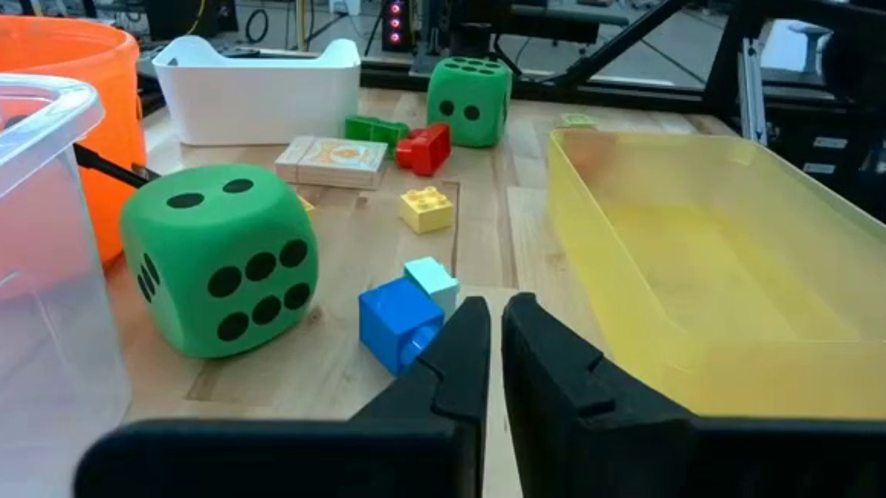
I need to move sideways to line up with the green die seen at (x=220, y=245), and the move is 118 millimetres to the left.
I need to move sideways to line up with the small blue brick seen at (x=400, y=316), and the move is 35 millimetres to the left.
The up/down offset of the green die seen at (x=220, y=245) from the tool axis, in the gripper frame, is 32 millimetres down.
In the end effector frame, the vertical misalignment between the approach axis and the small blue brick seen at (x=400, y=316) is 78 millimetres down.
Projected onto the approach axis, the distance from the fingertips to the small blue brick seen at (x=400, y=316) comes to 133 millimetres.
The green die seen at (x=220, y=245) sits 233 millimetres from the camera.
